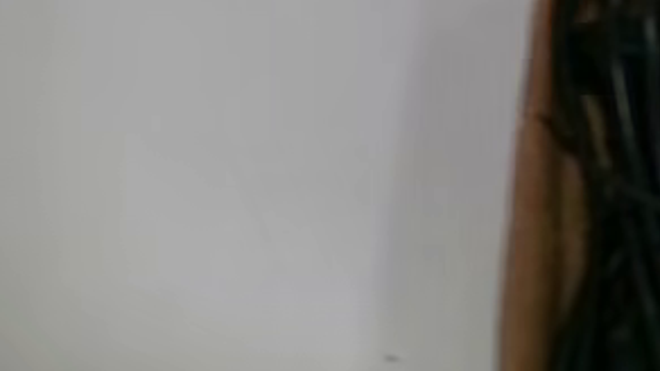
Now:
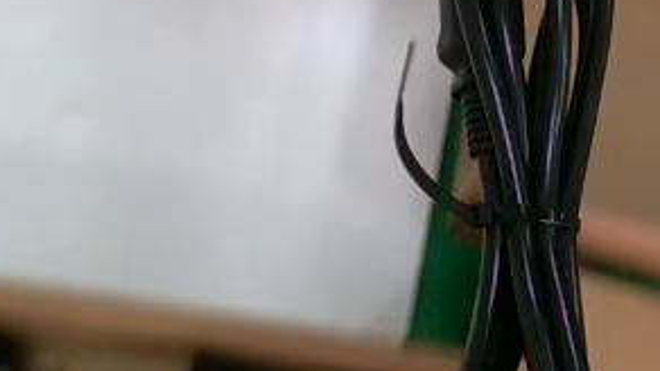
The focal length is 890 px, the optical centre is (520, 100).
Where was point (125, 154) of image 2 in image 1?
out of view
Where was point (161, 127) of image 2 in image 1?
out of view
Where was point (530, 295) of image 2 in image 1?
moved
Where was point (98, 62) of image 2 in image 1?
out of view
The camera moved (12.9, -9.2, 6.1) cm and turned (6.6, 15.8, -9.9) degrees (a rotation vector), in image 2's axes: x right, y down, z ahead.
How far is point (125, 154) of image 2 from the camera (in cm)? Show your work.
Same point in image 1: out of view, so can't triangulate
Estimated depth ~ 33.2 cm
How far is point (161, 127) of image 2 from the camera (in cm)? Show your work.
Same point in image 1: out of view, so can't triangulate
Estimated depth ~ 34.0 cm
